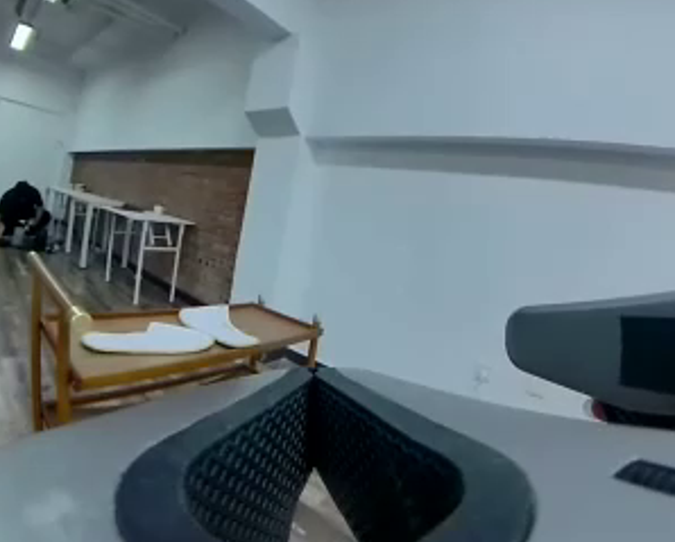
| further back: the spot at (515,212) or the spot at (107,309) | spot at (107,309) |
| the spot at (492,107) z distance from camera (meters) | 1.43 |
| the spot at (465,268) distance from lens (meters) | 1.71 |
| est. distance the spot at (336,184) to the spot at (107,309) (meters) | 1.99 |
